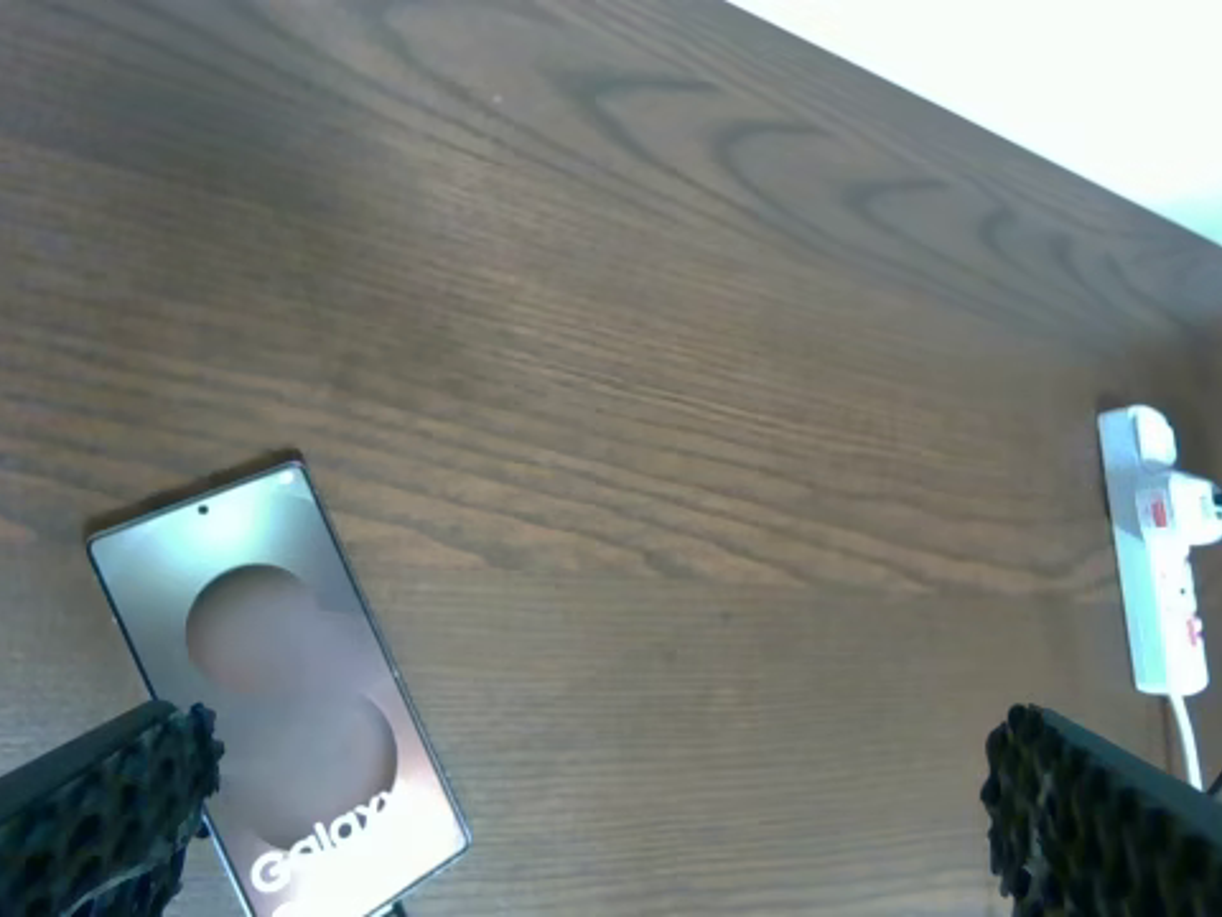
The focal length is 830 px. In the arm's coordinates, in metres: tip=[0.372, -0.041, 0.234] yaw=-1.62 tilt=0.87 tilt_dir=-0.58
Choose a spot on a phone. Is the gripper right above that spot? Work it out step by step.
Phone: pixel (278, 676)
Going straight down, the gripper lands at: (256, 706)
Offset right in the image ≈ 0.006 m
Offset up in the image ≈ 0.010 m
Image right, in the arm's axes = (cos(yaw), sin(yaw)) = (cos(-1.62), sin(-1.62)) = (-0.049, -0.999)
Image up, in the arm's axes = (-sin(yaw), cos(yaw)) = (0.999, -0.049)
Move = offset right × image right + offset up × image up = 0.006 × (-0.049, -0.999) + 0.010 × (0.999, -0.049) = (0.010, -0.006) m
New position = tip + move = (0.372, -0.041) + (0.010, -0.006) = (0.382, -0.047) m
Distance to move = √(0.010² + (-0.006)²) = 0.012 m
Lined up (within 0.02 m)? 0.012 < 0.02, so yes
